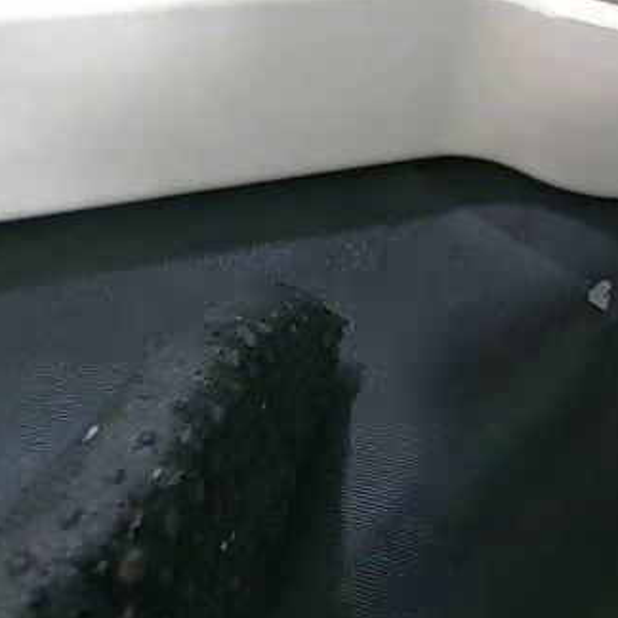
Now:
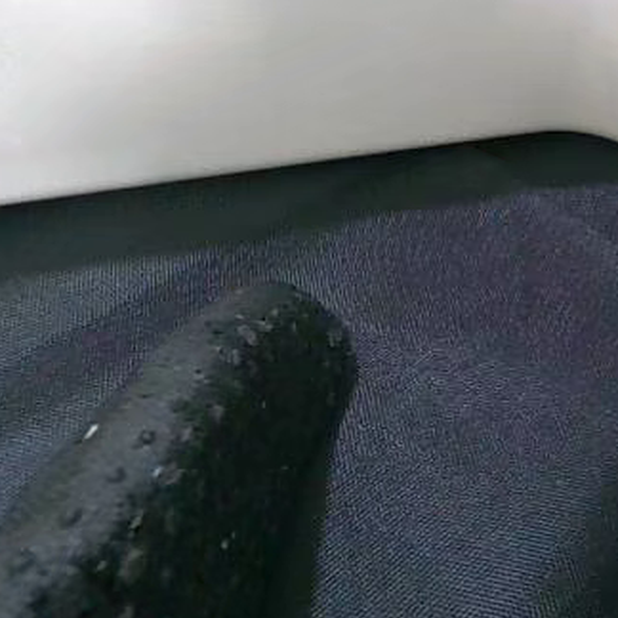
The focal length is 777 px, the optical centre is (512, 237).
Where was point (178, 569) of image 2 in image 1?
on the gripper
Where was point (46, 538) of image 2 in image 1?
on the gripper
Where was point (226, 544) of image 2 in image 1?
on the gripper
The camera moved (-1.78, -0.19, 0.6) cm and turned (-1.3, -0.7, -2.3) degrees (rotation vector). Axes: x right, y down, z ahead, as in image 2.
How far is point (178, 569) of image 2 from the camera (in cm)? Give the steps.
Same point in image 1: it moves with the camera, so can't triangulate
Depth by eye: about 6.1 cm
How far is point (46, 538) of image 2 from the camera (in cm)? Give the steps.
Same point in image 1: it moves with the camera, so can't triangulate
Depth by eye: about 5.5 cm
